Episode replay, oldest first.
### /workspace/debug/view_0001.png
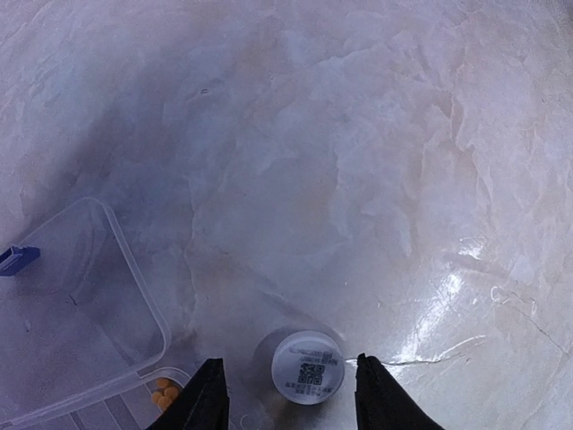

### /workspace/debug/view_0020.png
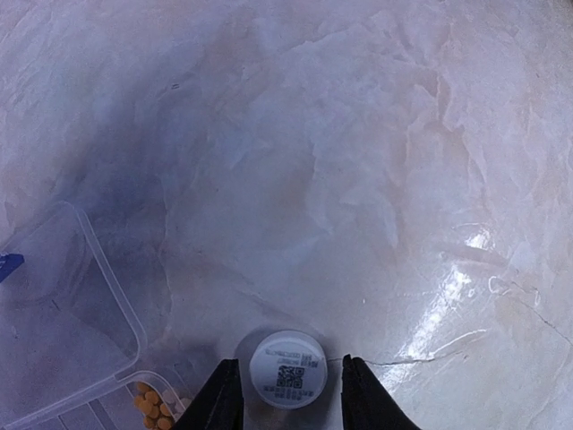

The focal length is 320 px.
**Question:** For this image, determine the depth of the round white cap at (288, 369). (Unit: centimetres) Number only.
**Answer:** 10.0

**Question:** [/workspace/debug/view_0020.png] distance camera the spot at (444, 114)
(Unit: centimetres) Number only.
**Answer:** 11.8

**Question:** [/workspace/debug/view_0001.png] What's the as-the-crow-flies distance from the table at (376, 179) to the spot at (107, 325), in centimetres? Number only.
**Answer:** 12.6

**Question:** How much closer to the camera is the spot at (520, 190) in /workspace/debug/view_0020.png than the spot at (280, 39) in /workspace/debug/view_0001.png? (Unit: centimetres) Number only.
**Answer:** 2.3

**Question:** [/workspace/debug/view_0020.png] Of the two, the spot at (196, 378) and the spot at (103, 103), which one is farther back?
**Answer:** spot at (103, 103)

